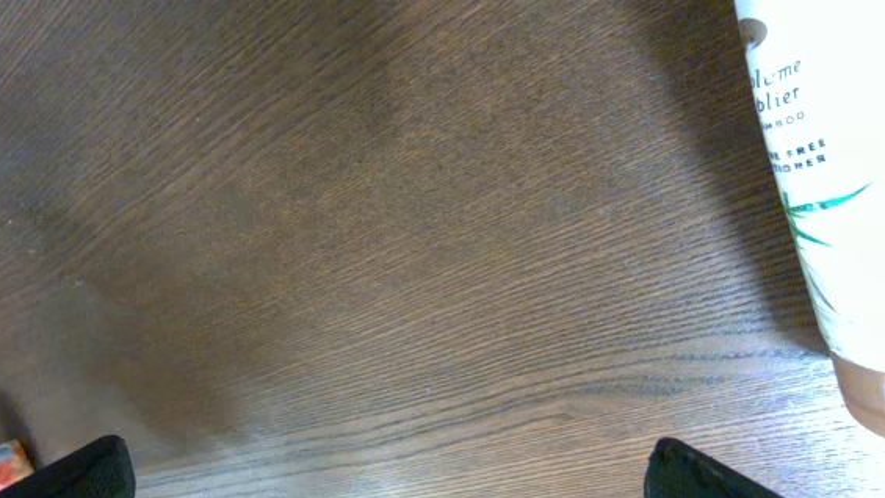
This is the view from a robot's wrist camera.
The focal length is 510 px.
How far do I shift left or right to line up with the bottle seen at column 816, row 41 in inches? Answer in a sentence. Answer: Relative to the jaws, the side-to-side position of the bottle seen at column 816, row 41 is 4.0 inches to the right.
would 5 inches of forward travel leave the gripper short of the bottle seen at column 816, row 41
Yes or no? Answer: No
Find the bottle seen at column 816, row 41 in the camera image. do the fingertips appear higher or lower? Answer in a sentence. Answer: In the camera image, the fingertips appear lower than the bottle seen at column 816, row 41.
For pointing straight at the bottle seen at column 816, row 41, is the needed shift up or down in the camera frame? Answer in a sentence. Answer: Judging by the wrist camera, the tool tip reaches alignment with the bottle seen at column 816, row 41 by moving up.
